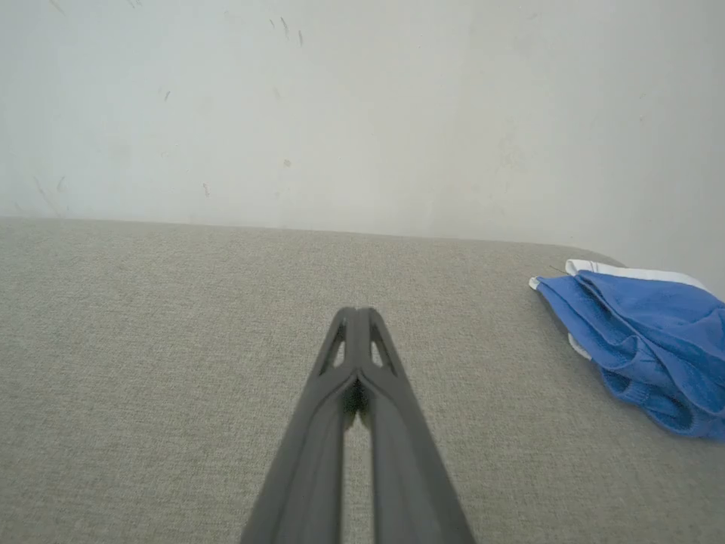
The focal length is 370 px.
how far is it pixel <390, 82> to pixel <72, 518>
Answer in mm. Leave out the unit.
486
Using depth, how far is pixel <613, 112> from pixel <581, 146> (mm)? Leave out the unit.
52
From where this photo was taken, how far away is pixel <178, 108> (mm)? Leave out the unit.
485
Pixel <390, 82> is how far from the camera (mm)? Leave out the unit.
460
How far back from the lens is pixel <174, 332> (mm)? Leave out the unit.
257
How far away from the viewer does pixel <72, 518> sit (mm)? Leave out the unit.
159
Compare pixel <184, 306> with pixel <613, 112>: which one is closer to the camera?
pixel <184, 306>
